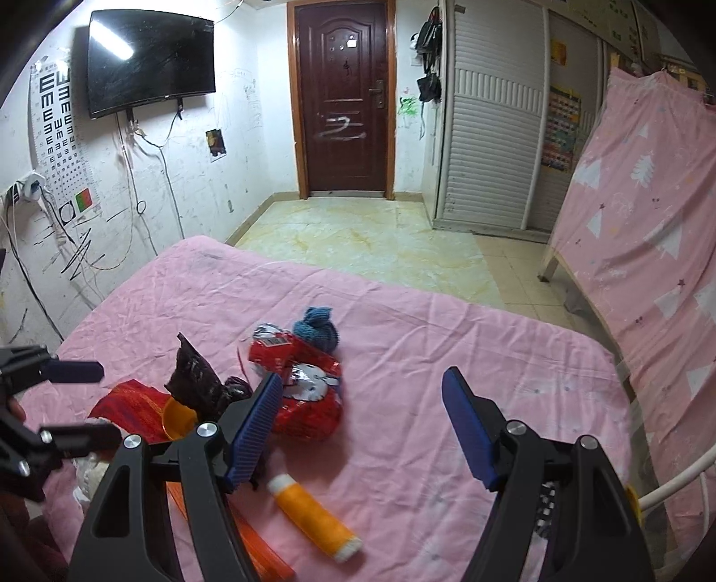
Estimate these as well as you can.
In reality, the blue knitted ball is 0.030 m wide.
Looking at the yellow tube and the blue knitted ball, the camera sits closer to the yellow tube.
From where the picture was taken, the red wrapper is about 0.144 m away.
